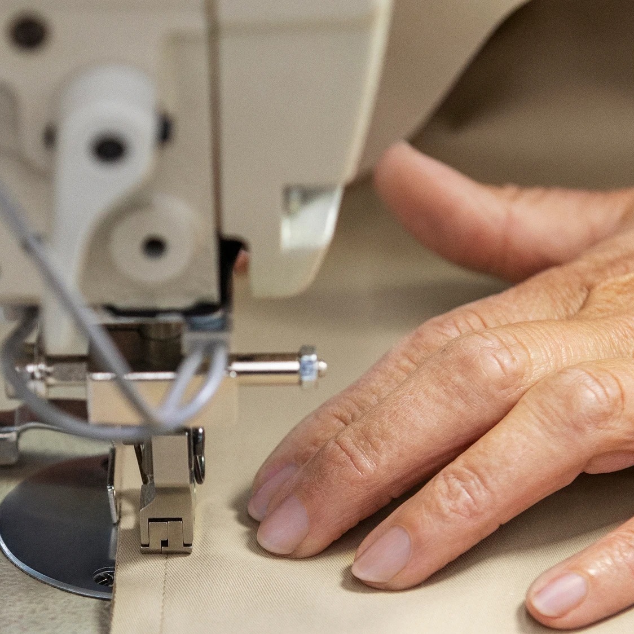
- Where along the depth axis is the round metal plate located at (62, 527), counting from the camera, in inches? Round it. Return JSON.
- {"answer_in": 15}
